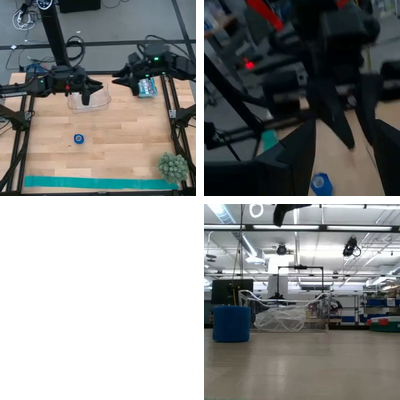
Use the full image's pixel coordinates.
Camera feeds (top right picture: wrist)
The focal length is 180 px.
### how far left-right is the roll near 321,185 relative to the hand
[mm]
left: 17 mm

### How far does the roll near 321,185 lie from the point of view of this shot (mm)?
490 mm

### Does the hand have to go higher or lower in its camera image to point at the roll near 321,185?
down

